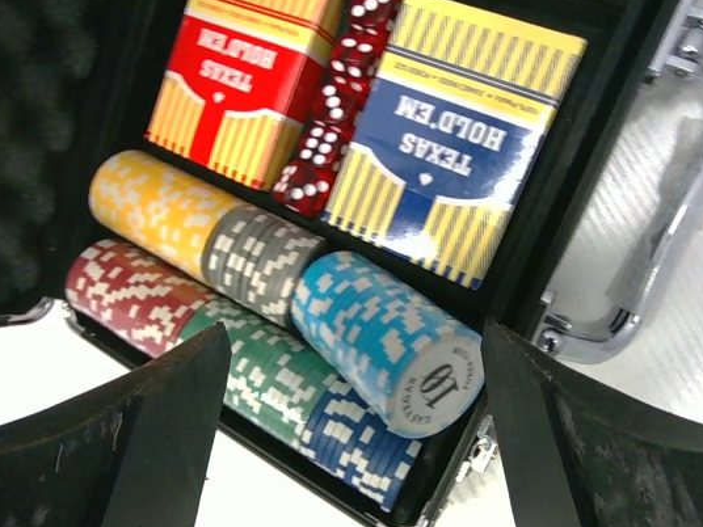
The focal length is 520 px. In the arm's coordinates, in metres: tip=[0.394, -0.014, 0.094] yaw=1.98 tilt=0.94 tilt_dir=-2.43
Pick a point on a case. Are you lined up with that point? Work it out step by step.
Case: pixel (64, 37)
Going straight down, the gripper lands at: (378, 331)
Offset right in the picture ≈ -0.140 m
Offset up in the picture ≈ 0.120 m
Picture right, in the arm's axes = (cos(yaw), sin(yaw)) = (cos(1.98), sin(1.98)) = (-0.398, 0.917)
Picture up, in the arm's axes = (-sin(yaw), cos(yaw)) = (-0.917, -0.398)
Move = offset right · picture right + offset up · picture up = -0.140 · (-0.398, 0.917) + 0.120 · (-0.917, -0.398) = (-0.054, -0.176) m
Target = tip + move = (0.394, -0.014) + (-0.054, -0.176) = (0.340, -0.190) m
Length of the move = √((-0.054)² + (-0.176)²) = 0.184 m
Lined up (within 0.02 m)? 0.184 ≥ 0.02, so no
